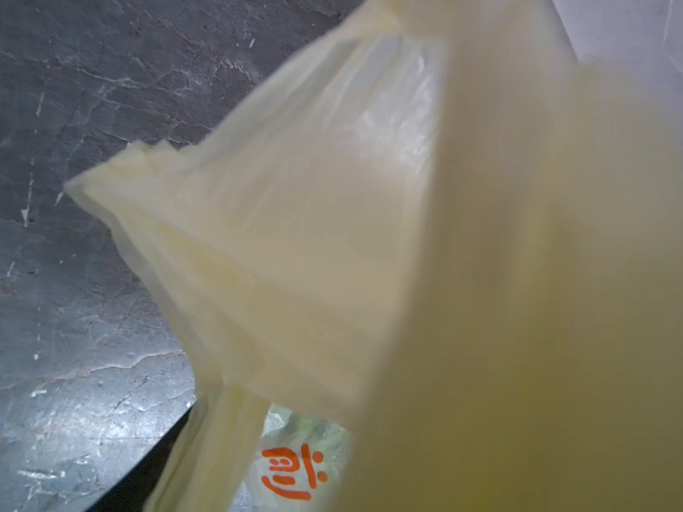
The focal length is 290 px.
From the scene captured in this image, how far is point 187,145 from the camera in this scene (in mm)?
134

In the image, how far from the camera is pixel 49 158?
0.107m

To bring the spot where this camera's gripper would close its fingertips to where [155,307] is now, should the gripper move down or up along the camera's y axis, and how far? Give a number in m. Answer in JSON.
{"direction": "up", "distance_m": 0.024}

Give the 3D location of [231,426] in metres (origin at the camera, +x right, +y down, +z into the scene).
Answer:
(-0.046, 0.065, 0.118)

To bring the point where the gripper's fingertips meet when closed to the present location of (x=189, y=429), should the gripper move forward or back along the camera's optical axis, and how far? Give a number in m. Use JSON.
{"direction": "back", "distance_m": 0.024}

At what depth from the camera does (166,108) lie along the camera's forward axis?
5.02 inches

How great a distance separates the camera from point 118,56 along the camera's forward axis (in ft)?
0.379

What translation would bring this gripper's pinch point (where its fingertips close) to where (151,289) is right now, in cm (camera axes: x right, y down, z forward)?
(-8.3, -3.2, 3.5)

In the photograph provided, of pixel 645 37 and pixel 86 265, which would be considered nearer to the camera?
pixel 86 265

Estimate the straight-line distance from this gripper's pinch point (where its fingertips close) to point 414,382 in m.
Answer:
0.101

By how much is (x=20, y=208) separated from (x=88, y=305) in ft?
0.143

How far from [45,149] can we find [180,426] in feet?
0.384

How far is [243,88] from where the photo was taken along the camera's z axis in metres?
0.146

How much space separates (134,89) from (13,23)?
1.62 inches

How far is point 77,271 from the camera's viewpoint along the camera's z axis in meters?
0.116

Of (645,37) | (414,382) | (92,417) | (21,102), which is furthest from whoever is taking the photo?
(645,37)

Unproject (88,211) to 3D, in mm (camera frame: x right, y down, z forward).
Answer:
(-109, -18, 116)

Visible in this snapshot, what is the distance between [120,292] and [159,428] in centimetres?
6.7

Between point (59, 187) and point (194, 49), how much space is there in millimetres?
84

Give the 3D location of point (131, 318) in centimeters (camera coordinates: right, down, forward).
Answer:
(-9.8, 2.7, 12.9)

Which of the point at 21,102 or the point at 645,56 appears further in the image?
the point at 645,56

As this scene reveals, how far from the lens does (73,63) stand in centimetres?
10.8

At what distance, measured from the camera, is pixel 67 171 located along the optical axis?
0.363ft

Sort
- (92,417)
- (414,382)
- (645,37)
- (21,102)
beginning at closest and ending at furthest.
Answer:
(21,102) → (92,417) → (414,382) → (645,37)

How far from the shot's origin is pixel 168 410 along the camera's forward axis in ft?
0.466

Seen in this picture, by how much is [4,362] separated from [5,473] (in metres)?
0.043

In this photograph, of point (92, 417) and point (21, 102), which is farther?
point (92, 417)
